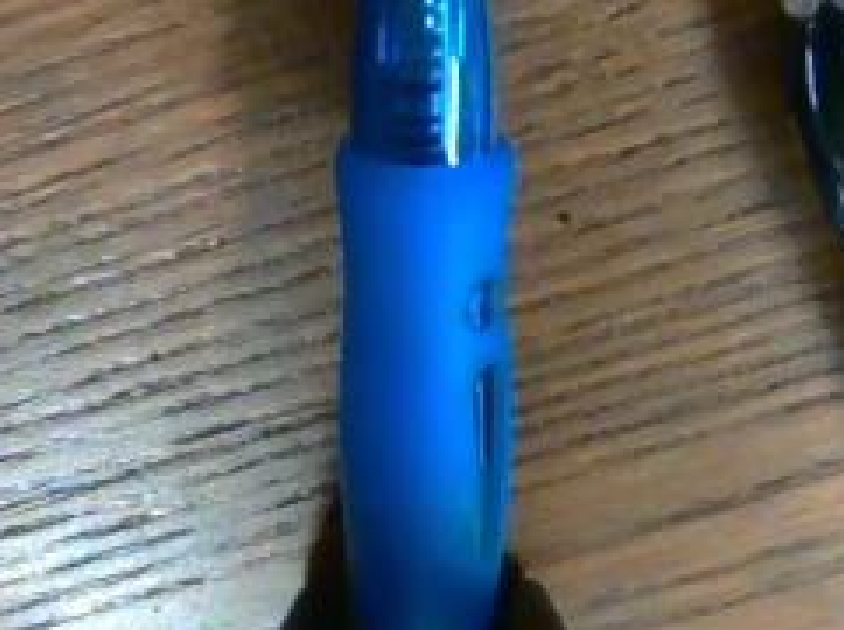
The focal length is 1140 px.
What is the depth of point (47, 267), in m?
0.082
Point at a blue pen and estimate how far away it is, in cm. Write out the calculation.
Location: (425, 162)
Edge pixels: (344, 357), (509, 357)
Apparent span = 509 − 344 = 165 px
True span ≈ 1.1 cm
Depth = focal length × true span ÷ apparent span = 1140 × 1.1 ÷ 165 = 7.6 cm
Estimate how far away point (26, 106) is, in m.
0.077
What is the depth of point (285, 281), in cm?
8.3
